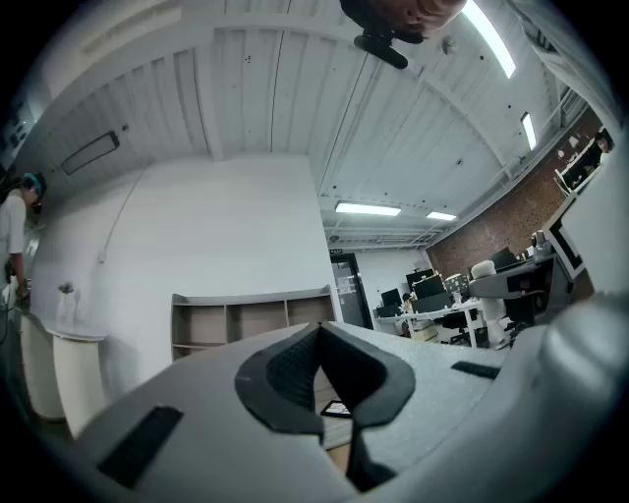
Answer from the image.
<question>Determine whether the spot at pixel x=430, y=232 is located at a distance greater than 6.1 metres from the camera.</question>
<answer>No</answer>
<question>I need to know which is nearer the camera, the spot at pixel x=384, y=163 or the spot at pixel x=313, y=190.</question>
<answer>The spot at pixel x=313, y=190</answer>
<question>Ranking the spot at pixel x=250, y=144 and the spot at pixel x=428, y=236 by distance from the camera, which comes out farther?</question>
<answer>The spot at pixel x=428, y=236</answer>
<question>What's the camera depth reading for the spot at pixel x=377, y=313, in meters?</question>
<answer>3.43 metres</answer>
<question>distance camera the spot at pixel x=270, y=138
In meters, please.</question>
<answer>1.35 metres</answer>
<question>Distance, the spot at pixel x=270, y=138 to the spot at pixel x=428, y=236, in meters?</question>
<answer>5.43 metres</answer>
